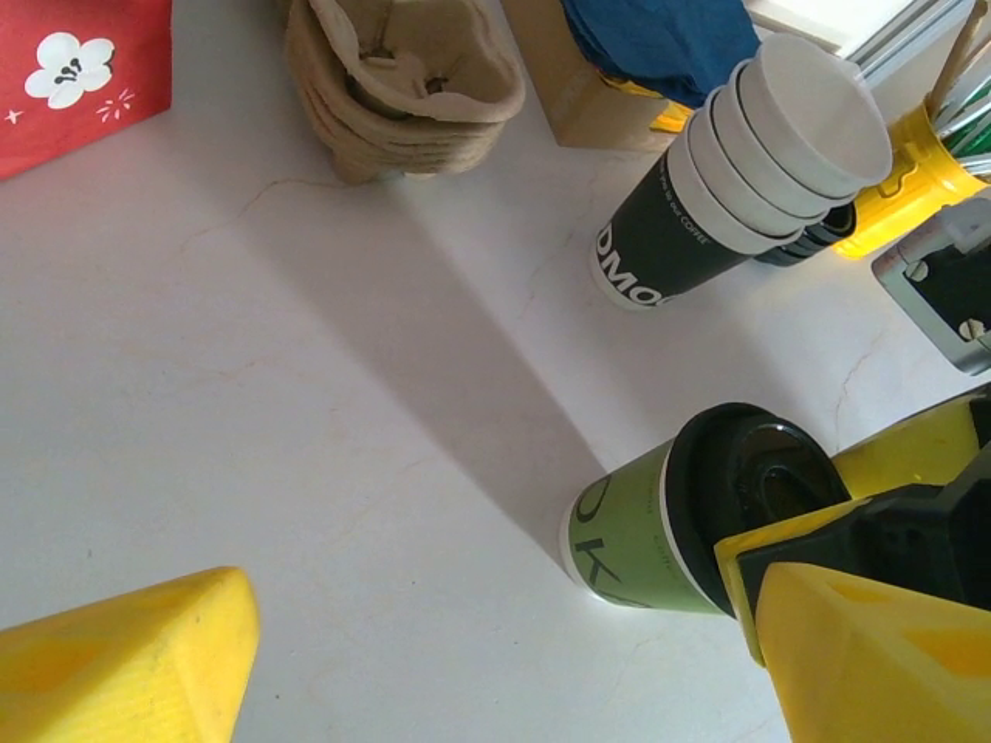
Horizontally, the cup @ (x=627, y=534) is offset from the gripper to the right.
The cup @ (x=627, y=534) appears at a camera distance of 253 millimeters.
